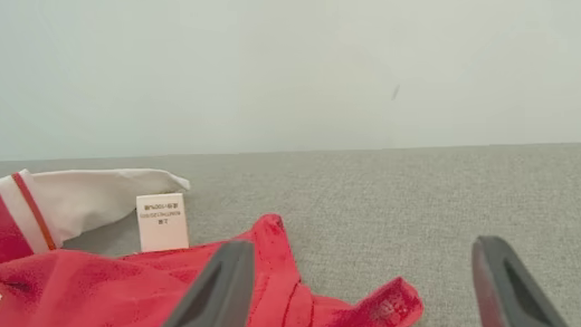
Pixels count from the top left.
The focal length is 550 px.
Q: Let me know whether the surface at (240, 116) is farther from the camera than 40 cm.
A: Yes
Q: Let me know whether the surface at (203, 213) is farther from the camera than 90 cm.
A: No
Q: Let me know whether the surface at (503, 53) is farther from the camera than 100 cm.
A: No
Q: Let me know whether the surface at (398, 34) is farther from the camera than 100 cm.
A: No
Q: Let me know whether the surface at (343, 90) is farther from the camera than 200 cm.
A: No
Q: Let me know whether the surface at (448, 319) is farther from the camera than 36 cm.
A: No
